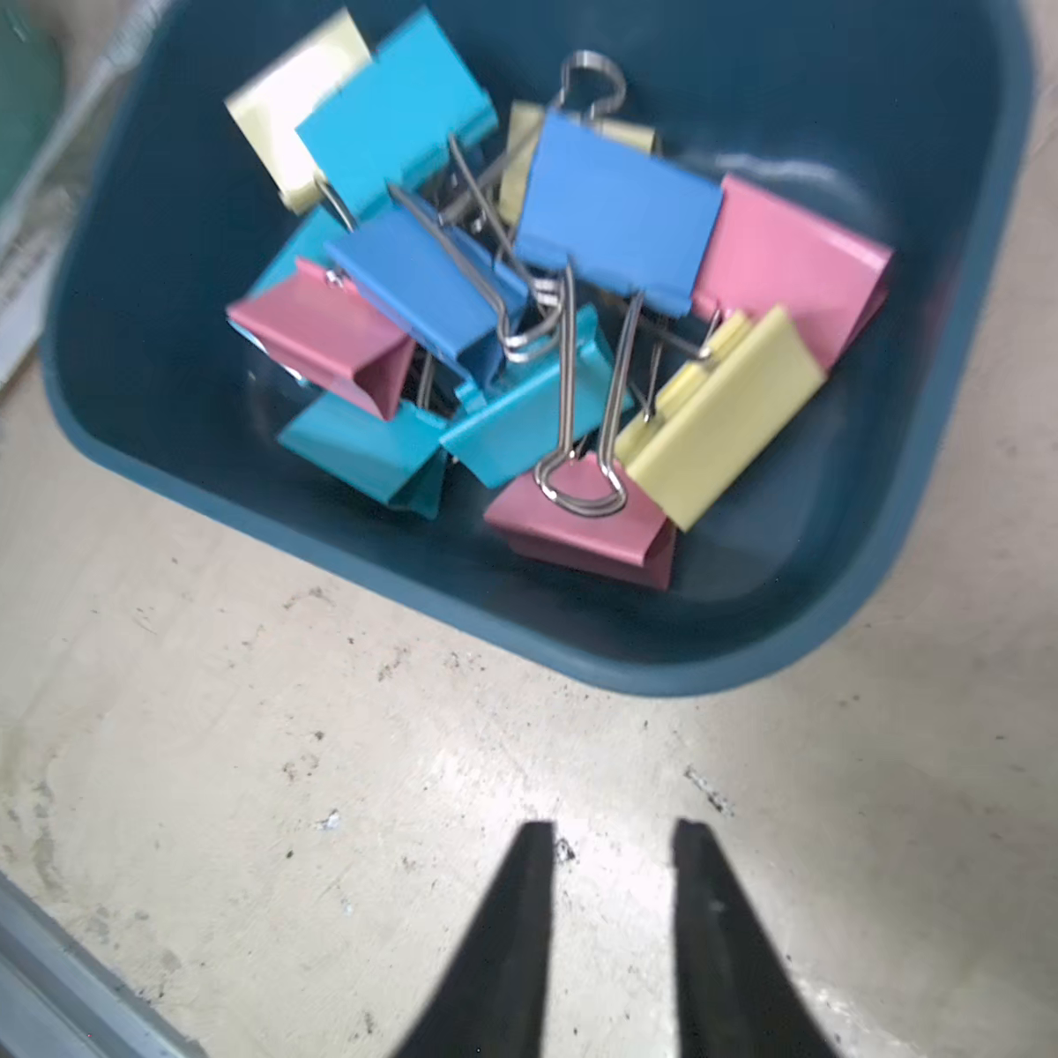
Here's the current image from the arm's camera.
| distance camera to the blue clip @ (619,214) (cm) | 16.3 |
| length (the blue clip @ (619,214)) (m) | 0.052 |
